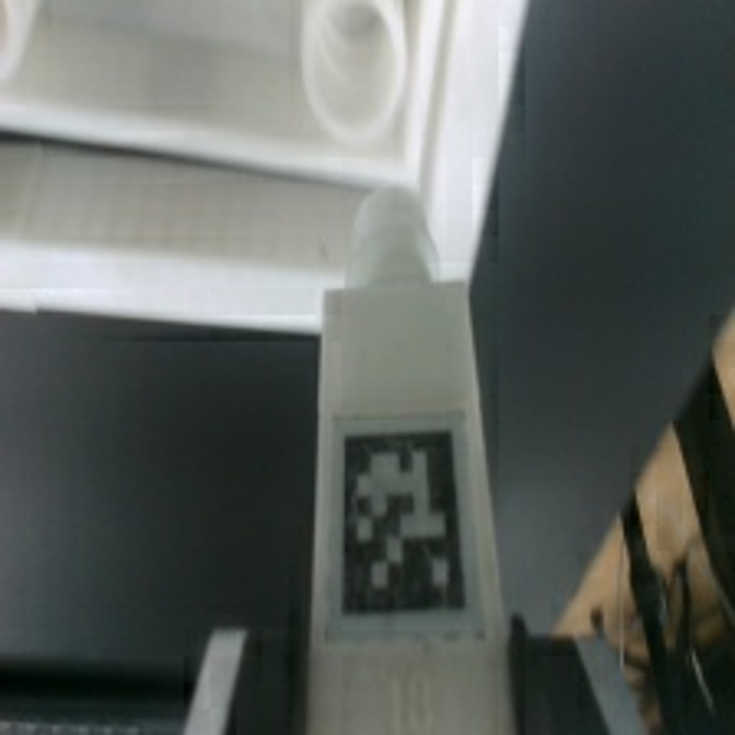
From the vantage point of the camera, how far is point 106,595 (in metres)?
0.368

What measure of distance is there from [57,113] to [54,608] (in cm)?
29.2

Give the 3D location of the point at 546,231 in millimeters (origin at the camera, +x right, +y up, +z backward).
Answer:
(77, 33, -231)

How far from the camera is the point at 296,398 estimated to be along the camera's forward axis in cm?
27.6

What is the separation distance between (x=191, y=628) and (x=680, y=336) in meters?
0.345

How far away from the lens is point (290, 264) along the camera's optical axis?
192 millimetres

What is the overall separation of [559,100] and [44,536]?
33.1 cm

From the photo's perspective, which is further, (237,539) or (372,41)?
(237,539)

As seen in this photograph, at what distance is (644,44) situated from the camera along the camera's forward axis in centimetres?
19.0

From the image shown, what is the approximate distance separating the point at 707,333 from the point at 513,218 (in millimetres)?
119

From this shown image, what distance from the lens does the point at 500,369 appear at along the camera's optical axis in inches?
10.80

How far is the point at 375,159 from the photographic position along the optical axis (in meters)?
0.176

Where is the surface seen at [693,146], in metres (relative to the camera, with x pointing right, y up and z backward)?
(0.131, 0.050, -0.212)

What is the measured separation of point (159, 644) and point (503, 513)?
0.892 feet

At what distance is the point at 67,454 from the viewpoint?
290mm

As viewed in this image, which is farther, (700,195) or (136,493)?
(136,493)

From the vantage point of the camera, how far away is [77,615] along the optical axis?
382 mm

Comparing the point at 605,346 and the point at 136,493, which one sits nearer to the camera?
the point at 605,346

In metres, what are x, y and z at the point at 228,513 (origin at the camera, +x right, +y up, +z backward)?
(-0.090, -0.053, -0.323)

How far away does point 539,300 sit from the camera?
25.1 cm

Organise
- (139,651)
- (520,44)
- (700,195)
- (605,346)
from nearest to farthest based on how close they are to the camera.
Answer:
(520,44), (700,195), (605,346), (139,651)

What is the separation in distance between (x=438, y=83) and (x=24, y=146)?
15.8 cm

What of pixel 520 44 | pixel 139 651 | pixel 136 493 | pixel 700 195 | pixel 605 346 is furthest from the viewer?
pixel 139 651
